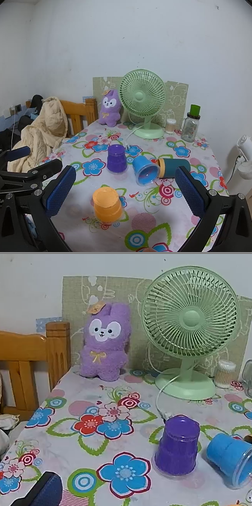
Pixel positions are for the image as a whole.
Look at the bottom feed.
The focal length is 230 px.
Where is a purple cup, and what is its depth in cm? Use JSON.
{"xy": [177, 446], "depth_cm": 32.8}
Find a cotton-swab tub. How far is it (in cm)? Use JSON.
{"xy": [224, 373], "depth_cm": 66.2}
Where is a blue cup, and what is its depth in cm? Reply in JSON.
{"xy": [233, 459], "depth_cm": 32.6}
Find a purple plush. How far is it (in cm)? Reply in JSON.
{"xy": [106, 342], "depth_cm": 58.9}
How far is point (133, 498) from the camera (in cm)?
31.3
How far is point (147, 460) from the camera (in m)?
0.384
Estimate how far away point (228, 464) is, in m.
0.331
